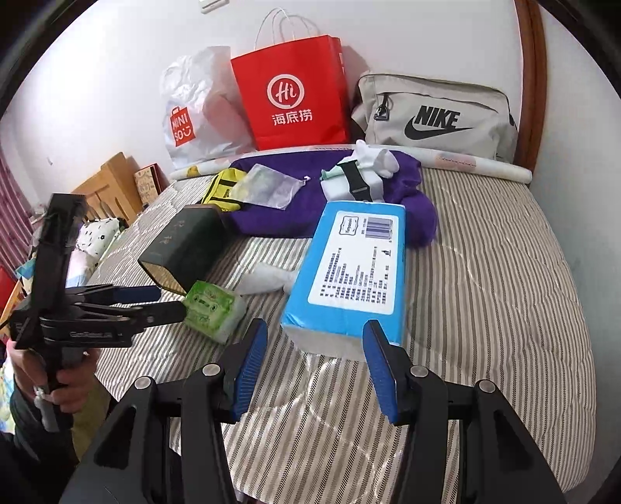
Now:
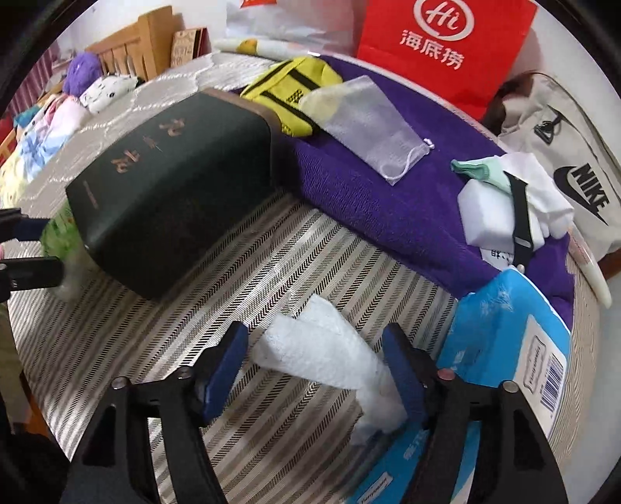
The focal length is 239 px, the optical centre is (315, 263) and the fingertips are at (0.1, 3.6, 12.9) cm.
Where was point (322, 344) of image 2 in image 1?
[265, 276]
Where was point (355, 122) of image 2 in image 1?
[258, 190]
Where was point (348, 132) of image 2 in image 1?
[256, 197]
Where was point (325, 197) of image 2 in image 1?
[254, 229]
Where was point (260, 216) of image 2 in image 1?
[229, 250]
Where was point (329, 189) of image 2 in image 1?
[254, 225]
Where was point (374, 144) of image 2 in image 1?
[271, 196]
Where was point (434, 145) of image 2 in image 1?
[310, 177]
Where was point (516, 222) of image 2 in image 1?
[349, 184]
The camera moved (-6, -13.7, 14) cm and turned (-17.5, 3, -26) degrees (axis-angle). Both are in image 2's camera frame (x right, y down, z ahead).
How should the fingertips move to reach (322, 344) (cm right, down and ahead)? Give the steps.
Match in image 1: (265, 276)
Lens distortion: small
Without the rotation = (265, 276) rotated by (17.5, -3, 26) degrees = (266, 176)
Parallax in y = 176 − 344 = -168 px
Pixels from centre = 176 − 263 = -87 px
Depth = (focal length × move down − pixels from centre × move ahead) / parallax = (239 × (-13.7) − (-87) × 14) / (-168) = (-3274.3 − (-1218)) / (-168) = -2056.3 / (-168) = 12.2 cm
Right of the camera ≈ 0.4 cm
Down from the camera ≈ 4.3 cm
From the fingertips = (right, down, depth) − fingertips = (0.4, 4.3, 12.2) − (0.1, 3.6, 12.9) = (0.3, 0.7, -0.7) cm
Would closing now pinch that exact spot? yes
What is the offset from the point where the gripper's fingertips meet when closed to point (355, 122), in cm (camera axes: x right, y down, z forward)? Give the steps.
Match in image 1: (258, 190)
Lens distortion: too large to triangulate
Estimated depth ≈ 17.7 cm
Right of the camera ≈ 3.4 cm
Down from the camera ≈ -12.1 cm
From the fingertips = (right, down, depth) − fingertips = (3.4, -12.1, 17.7) − (0.1, 3.6, 12.9) = (3.3, -15.7, 4.8) cm
Would closing now pinch that exact spot? no
